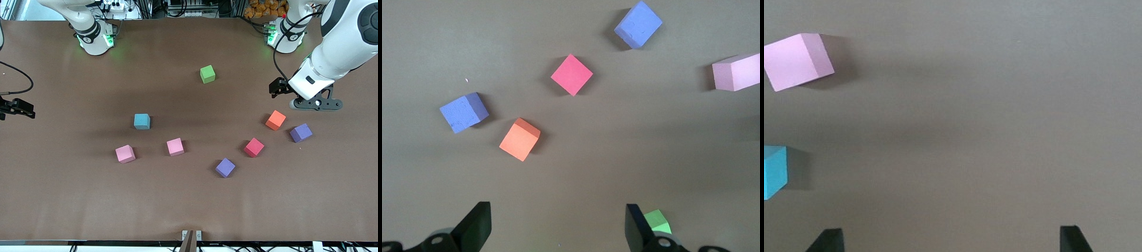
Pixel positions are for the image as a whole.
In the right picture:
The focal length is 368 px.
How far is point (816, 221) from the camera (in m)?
0.565
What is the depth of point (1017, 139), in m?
0.545
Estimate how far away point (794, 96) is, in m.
0.532
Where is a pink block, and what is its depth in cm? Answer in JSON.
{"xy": [796, 62], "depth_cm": 46.3}
